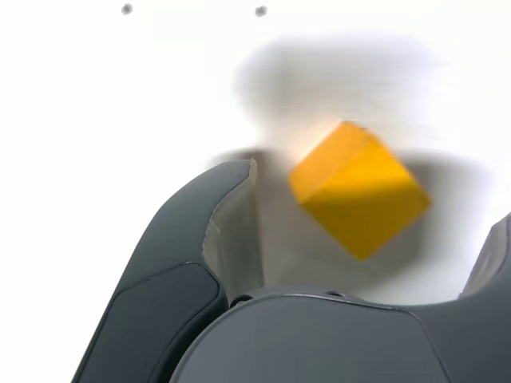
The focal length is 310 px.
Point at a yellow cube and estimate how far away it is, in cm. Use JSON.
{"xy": [354, 187], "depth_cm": 12.4}
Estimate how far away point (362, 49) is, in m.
0.143
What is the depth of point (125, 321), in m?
0.064
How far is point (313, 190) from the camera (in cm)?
12.7
